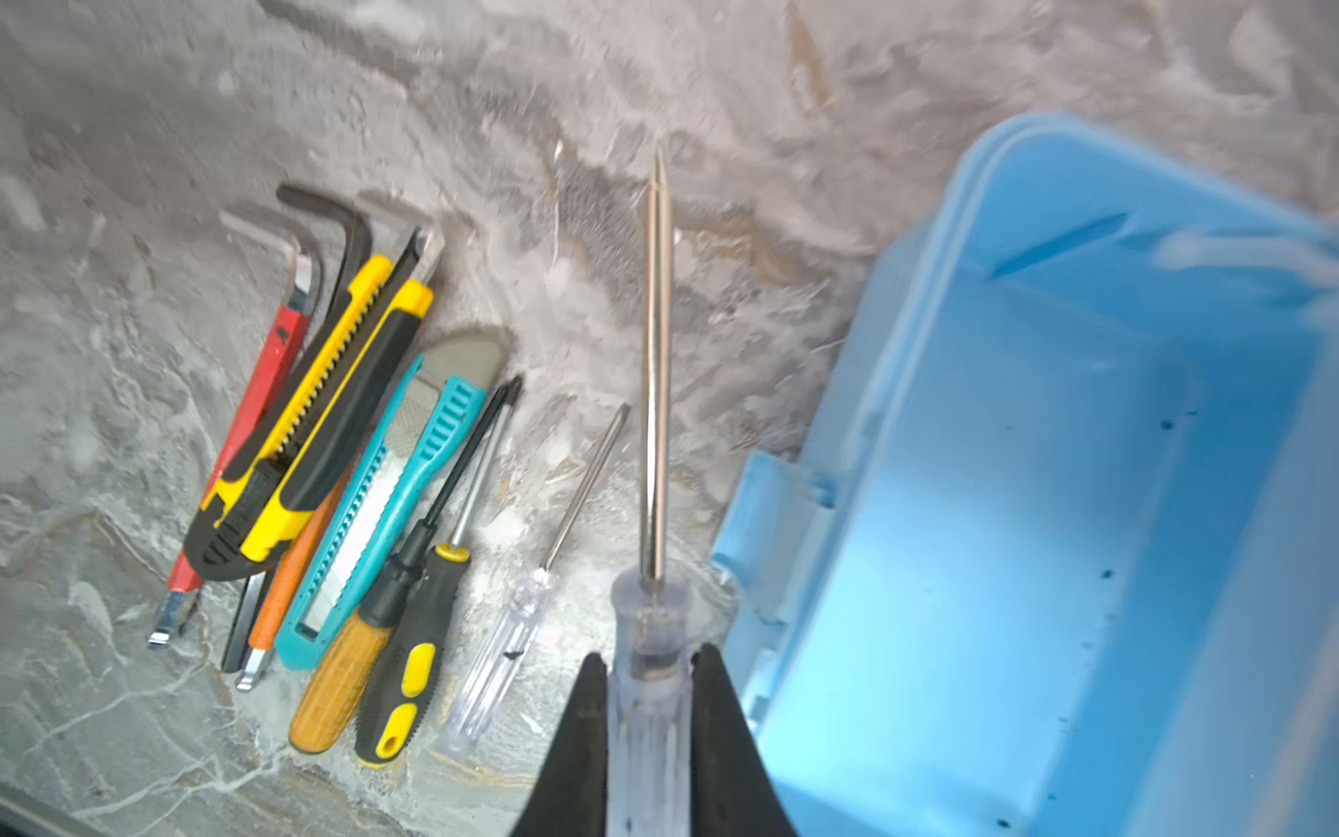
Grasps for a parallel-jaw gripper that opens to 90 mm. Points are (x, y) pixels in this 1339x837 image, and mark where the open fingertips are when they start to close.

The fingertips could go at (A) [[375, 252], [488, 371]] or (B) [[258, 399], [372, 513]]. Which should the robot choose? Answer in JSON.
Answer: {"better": "B", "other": "off_balance"}

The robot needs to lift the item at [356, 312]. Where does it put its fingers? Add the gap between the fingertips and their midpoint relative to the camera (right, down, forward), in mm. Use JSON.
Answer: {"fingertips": [[271, 385], [391, 477]], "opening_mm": 67, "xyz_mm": [-135, 8, 206]}

